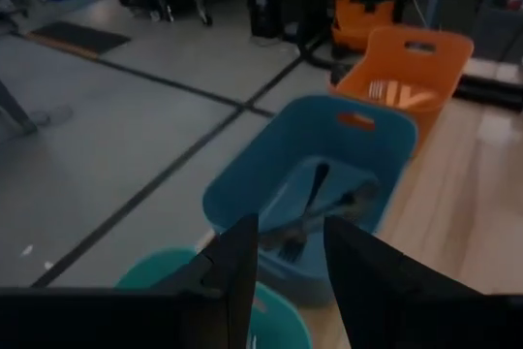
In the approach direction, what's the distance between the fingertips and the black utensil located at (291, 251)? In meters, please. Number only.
0.27
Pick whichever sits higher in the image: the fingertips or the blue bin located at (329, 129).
The blue bin located at (329, 129).
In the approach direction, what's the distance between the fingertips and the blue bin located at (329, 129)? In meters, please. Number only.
0.40
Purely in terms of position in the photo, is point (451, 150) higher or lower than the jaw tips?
Higher.
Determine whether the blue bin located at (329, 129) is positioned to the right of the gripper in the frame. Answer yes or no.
Yes.
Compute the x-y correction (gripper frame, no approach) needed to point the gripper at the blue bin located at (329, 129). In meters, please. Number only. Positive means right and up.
0.09, -0.04
